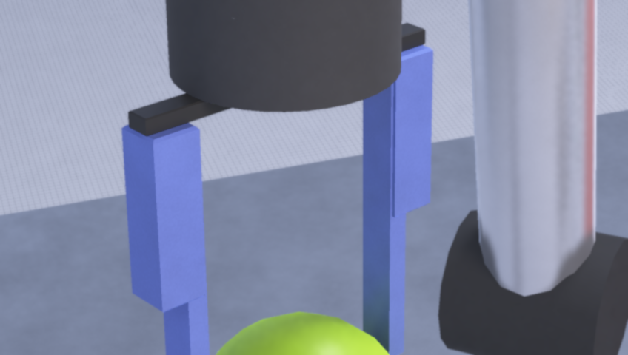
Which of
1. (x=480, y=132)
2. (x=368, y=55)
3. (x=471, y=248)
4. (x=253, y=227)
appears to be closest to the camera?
(x=368, y=55)

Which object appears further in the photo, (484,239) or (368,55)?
(484,239)

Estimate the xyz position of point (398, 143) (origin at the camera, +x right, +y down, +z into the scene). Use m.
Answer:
(0.029, -0.012, 0.584)

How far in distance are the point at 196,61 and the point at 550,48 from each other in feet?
0.956

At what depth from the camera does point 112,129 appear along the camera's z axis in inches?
113.47

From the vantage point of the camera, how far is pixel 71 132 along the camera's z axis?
2878mm

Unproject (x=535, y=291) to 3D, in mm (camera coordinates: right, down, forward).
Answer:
(113, 58, 859)

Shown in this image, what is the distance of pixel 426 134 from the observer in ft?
1.942

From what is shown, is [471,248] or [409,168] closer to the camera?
[409,168]

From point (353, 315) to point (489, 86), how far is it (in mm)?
457

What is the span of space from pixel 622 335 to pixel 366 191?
0.353 meters

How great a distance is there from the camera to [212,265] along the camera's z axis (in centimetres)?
129.3

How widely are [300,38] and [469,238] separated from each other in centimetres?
39.5

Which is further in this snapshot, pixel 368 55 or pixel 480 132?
pixel 480 132

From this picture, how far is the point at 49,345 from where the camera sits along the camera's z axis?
3.957 feet

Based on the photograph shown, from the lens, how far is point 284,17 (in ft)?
1.644

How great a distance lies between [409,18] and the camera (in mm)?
3251

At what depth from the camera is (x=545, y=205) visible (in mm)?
825

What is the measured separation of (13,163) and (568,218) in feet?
6.728

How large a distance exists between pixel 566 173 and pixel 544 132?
3.0 centimetres

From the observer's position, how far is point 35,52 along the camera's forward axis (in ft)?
10.399

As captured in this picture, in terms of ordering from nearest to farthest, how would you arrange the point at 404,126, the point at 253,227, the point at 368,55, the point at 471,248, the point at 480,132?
the point at 368,55, the point at 404,126, the point at 480,132, the point at 471,248, the point at 253,227

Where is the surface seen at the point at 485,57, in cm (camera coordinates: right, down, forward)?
(8.0, -5.6, 78.8)
